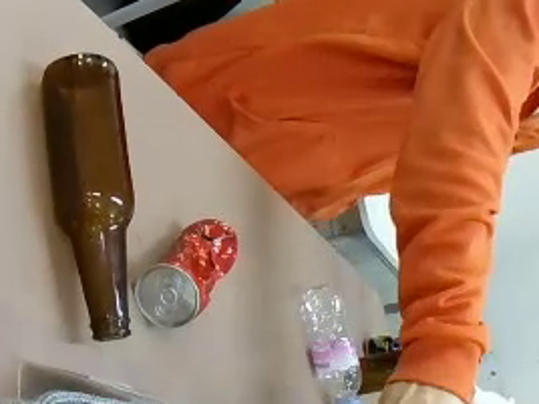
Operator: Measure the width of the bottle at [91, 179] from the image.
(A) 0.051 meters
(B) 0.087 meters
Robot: (A)
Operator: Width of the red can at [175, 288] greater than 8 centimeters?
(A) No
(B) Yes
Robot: (A)
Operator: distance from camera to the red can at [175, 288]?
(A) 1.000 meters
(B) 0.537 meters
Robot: (B)
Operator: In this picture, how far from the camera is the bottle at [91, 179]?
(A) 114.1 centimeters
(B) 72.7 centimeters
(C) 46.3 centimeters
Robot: (C)
